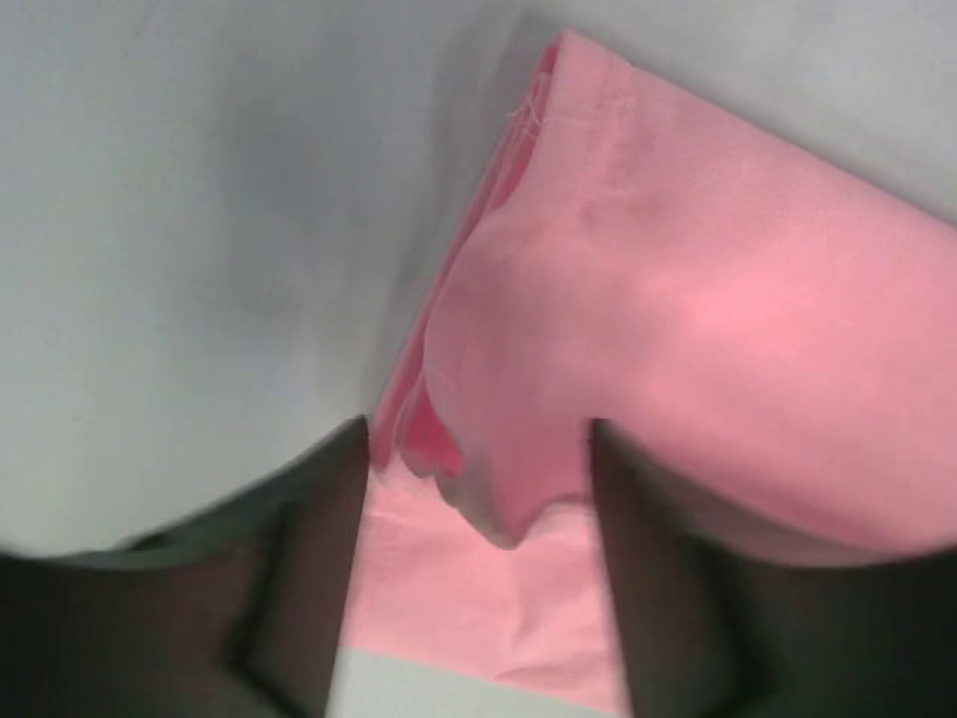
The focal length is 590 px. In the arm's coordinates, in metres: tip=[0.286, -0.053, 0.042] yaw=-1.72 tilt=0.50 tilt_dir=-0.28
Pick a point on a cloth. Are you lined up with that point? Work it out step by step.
Cloth: pixel (660, 269)
Spot straight below the gripper: (471, 390)
Offset right in the picture ≈ 0.054 m
Offset up in the picture ≈ 0.034 m
Picture right, in the arm's axes = (cos(yaw), sin(yaw)) = (cos(-1.72), sin(-1.72)) = (-0.149, -0.989)
Picture up, in the arm's axes = (-sin(yaw), cos(yaw)) = (0.989, -0.149)
Move = offset right × picture right + offset up × picture up = 0.054 × (-0.149, -0.989) + 0.034 × (0.989, -0.149) = (0.026, -0.058) m
New position = tip + move = (0.286, -0.053) + (0.026, -0.058) = (0.312, -0.111) m
Distance to move = √(0.026² + (-0.058)²) = 0.064 m
Lined up (within 0.02 m)? 0.064 ≥ 0.02, so no
